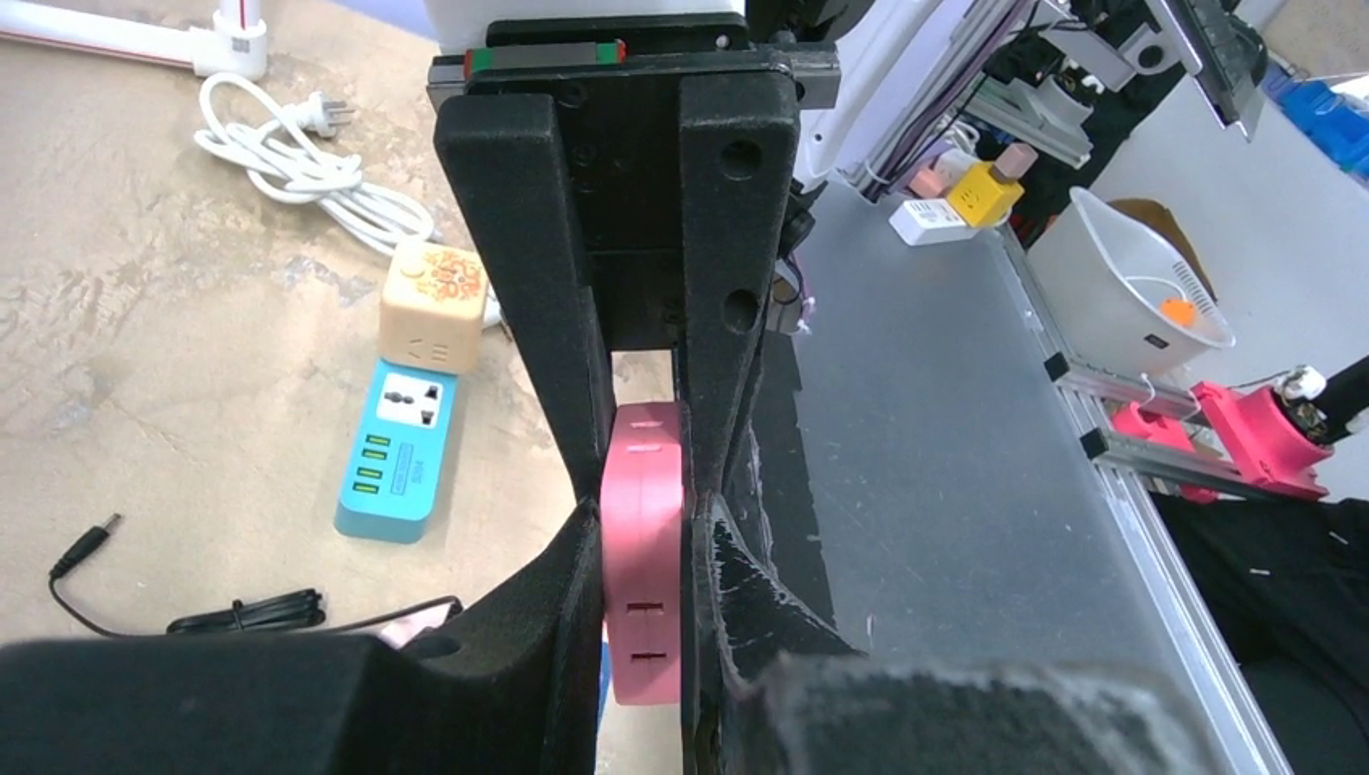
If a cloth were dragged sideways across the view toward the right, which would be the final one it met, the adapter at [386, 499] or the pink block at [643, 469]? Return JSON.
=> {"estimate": "the pink block"}
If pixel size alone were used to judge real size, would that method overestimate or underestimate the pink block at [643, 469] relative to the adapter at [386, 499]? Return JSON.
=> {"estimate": "overestimate"}
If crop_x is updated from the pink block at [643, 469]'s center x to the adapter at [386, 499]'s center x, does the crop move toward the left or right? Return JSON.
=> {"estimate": "left"}
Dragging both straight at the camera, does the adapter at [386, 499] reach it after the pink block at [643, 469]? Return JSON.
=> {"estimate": "yes"}
